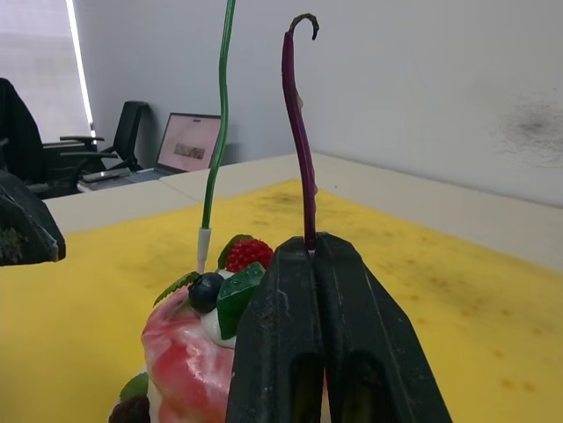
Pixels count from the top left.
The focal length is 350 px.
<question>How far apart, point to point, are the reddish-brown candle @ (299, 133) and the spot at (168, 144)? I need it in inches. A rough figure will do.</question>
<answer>That's roughly 46 inches.</answer>
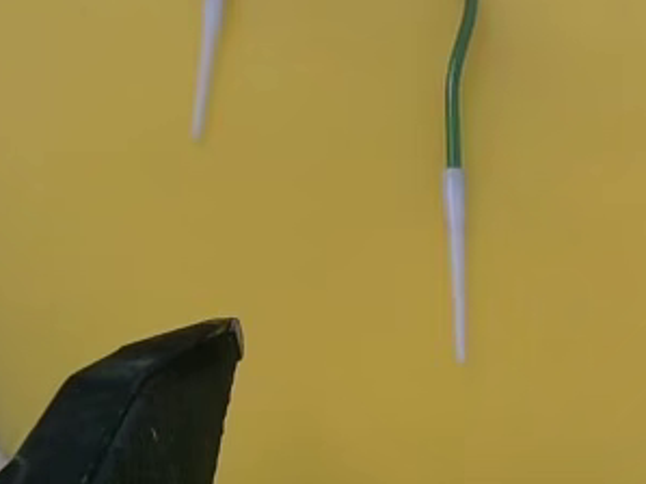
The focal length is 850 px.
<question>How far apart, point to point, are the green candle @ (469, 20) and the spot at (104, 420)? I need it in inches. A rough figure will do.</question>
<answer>That's roughly 6 inches.</answer>
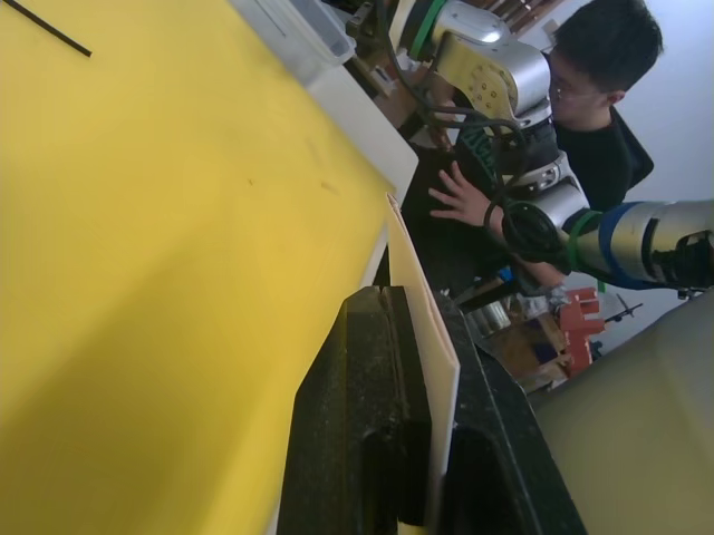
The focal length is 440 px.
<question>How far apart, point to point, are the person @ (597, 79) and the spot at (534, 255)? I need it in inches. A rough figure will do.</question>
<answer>That's roughly 24 inches.</answer>
